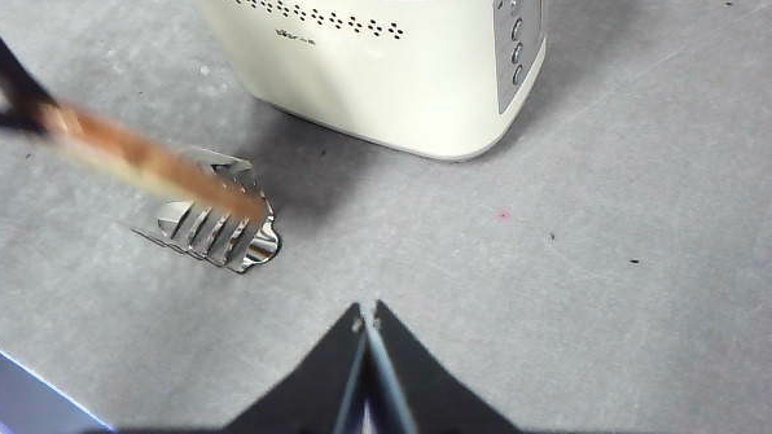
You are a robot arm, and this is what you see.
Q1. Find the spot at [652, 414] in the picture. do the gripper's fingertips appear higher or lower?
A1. higher

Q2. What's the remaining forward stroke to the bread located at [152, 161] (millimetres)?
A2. 187 millimetres

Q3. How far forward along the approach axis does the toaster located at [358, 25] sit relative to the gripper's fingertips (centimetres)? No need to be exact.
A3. 25 centimetres

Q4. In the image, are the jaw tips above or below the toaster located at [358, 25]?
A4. below

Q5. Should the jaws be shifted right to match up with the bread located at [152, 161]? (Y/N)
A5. N

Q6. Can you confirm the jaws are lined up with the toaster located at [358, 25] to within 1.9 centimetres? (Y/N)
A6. N

